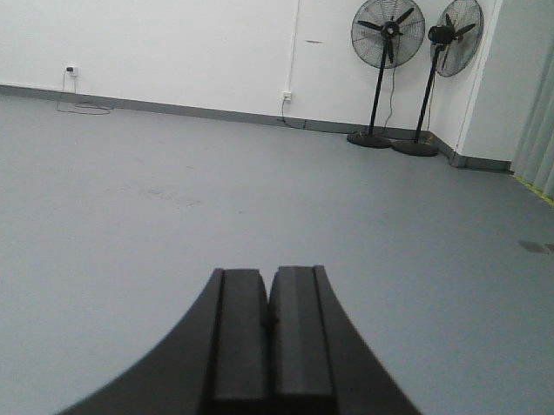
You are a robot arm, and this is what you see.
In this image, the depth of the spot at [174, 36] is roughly 371 centimetres.
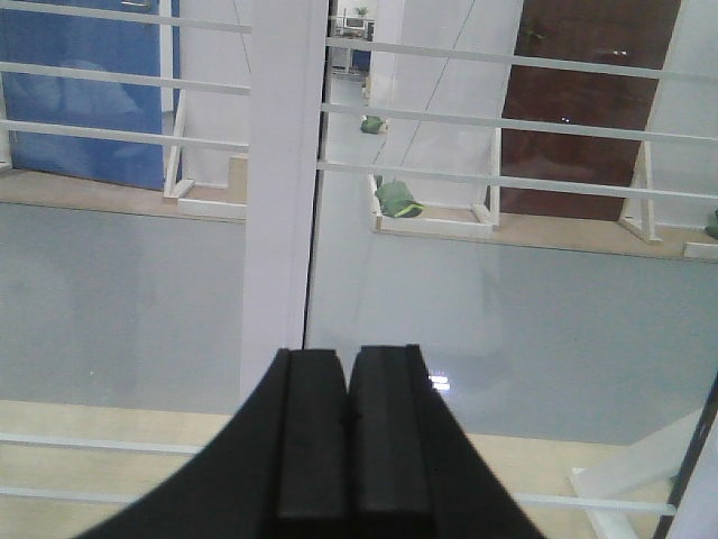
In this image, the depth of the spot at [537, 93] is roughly 59 centimetres.
